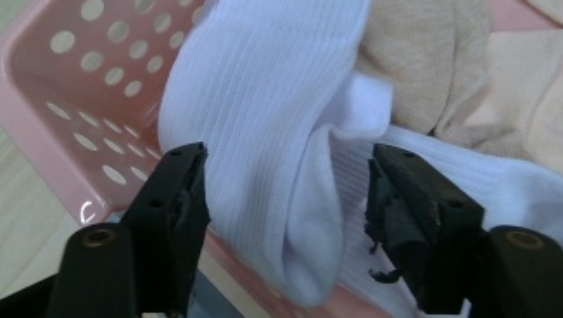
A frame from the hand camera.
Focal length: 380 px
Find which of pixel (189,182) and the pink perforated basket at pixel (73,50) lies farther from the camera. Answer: The pink perforated basket at pixel (73,50).
